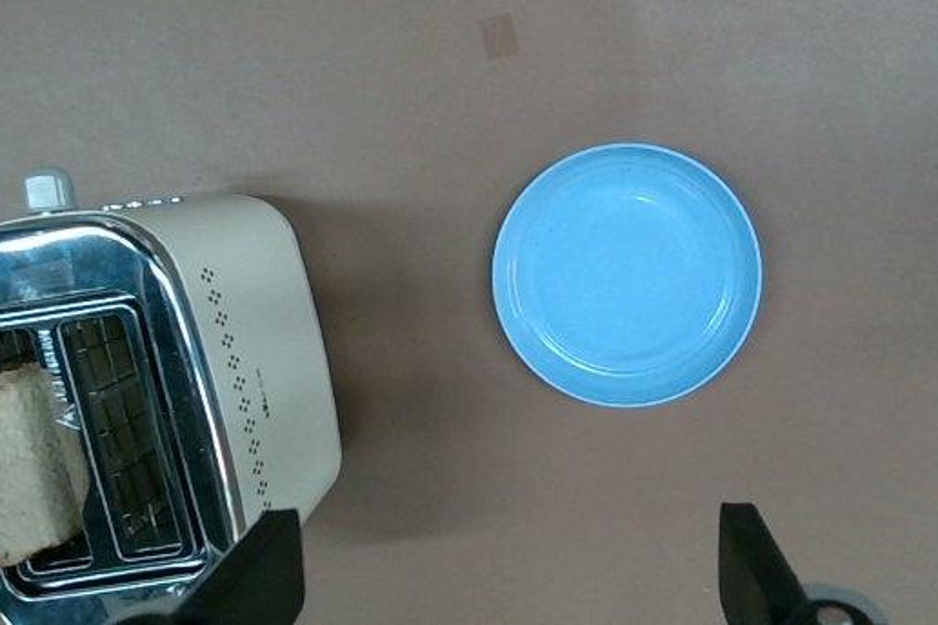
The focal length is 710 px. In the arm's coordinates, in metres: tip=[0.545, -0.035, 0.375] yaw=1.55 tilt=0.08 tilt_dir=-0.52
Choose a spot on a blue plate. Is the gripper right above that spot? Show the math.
Blue plate: at (629, 251)
Where the gripper would land: (566, 258)
Error right in the image ≈ 0.048 m
Error up in the image ≈ 0.005 m
Image right, in the arm's axes = (cos(yaw), sin(yaw)) = (cos(1.55), sin(1.55)) = (0.021, 1.000)
Image up, in the arm's axes = (-sin(yaw), cos(yaw)) = (-1.000, 0.021)
Move = error right × image right + error up × image up = 0.048 × (0.021, 1.000) + 0.005 × (-1.000, 0.021) = (-0.004, 0.048) m
New position = tip + move = (0.545, -0.035) + (-0.004, 0.048) = (0.541, 0.013) m
Distance to move = √((-0.004)² + 0.048²) = 0.048 m
Lined up (within 0.02 m)? 0.048 ≥ 0.02, so no
